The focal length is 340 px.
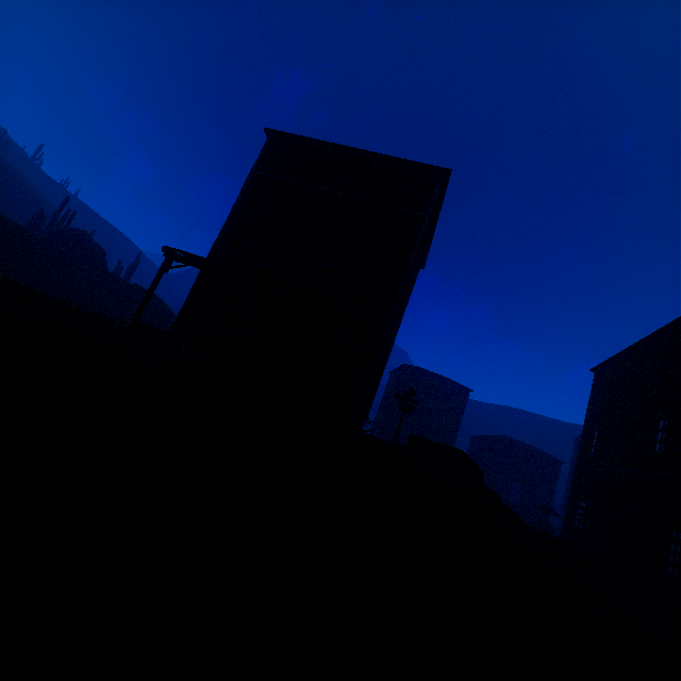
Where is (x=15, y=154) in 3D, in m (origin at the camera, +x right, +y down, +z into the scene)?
(-59.31, -33.88, 62.12)

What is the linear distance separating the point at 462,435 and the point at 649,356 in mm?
69286

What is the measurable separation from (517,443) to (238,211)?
39.9 metres

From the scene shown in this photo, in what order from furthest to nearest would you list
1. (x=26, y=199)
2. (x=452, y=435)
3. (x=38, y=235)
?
1. (x=26, y=199)
2. (x=452, y=435)
3. (x=38, y=235)

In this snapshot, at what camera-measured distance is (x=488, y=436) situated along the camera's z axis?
3981 centimetres

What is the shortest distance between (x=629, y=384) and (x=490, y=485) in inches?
1036

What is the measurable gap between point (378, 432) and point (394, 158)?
106 feet

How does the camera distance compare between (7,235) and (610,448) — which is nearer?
(610,448)

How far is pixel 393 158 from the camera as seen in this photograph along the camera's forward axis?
14227 mm

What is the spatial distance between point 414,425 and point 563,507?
889 inches

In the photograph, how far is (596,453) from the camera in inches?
698

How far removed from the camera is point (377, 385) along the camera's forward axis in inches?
735

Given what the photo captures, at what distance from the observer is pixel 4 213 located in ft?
143

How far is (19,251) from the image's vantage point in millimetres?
22781

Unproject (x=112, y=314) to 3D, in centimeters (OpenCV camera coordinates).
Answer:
(-1704, -195, 2542)

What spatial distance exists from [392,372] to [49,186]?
78277 millimetres

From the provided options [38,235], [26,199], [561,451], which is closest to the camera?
[38,235]

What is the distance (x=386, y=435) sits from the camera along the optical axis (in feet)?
124

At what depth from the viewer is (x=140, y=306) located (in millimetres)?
11766

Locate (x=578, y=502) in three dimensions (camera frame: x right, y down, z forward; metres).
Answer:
(12.74, 8.69, 18.23)

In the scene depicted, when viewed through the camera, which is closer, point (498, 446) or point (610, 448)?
point (610, 448)

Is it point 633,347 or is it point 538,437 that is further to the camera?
point 538,437

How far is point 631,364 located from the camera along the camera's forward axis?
55.1 feet
